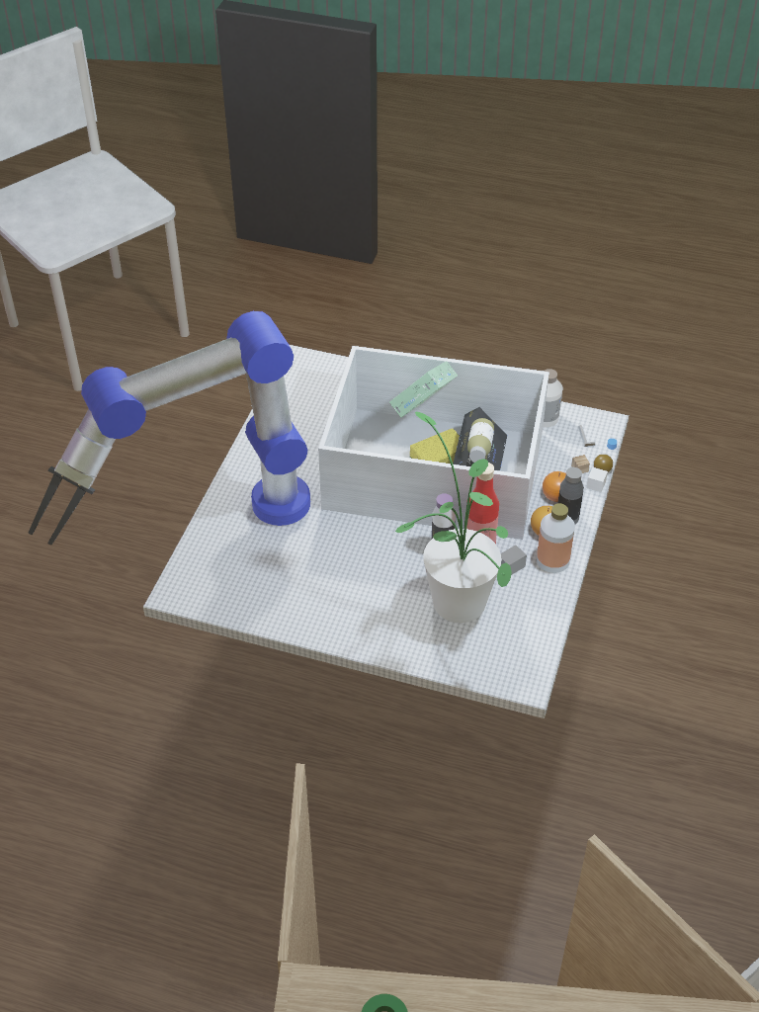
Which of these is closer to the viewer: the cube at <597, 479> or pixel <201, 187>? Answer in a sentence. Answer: Out of the cube at <597, 479> and pixel <201, 187>, closest to the camera is the cube at <597, 479>.
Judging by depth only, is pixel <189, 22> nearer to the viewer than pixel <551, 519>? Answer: No.
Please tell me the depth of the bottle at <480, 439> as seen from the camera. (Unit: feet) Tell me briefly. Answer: The bottle at <480, 439> sits 8.8 feet from the camera.
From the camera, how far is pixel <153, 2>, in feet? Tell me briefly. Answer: In camera coordinates, pixel <153, 2> has a depth of 17.1 feet.
